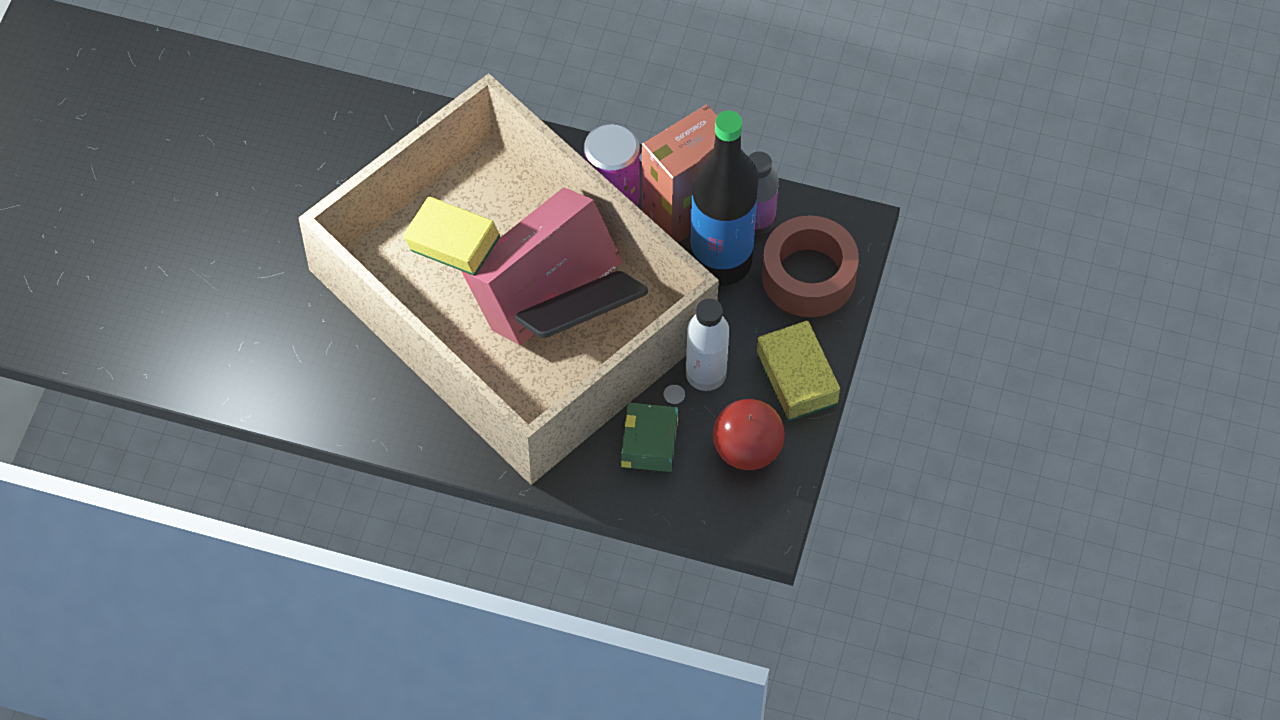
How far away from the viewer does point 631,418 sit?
321.4 centimetres

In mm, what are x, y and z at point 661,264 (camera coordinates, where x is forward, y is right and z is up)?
(3278, 26, 113)

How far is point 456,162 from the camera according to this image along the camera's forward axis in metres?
3.416

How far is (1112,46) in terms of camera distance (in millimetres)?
4331

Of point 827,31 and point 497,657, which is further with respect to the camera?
point 827,31

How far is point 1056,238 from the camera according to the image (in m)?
4.161

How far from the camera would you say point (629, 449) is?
10.479 ft

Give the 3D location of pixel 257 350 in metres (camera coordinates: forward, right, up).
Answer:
(3.298, -0.457, 0.011)

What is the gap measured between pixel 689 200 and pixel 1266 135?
4.335 ft

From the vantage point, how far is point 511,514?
3.937 meters

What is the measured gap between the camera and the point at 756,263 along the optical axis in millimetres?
3358

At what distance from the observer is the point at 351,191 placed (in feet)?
10.729

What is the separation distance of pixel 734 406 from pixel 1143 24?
1.472 m

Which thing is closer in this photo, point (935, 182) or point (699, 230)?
point (699, 230)

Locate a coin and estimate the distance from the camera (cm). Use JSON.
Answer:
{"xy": [674, 394], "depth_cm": 326.8}

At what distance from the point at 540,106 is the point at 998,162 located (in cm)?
71.1

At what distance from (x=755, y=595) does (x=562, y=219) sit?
83.7 cm

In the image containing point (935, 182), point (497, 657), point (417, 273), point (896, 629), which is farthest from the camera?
point (935, 182)
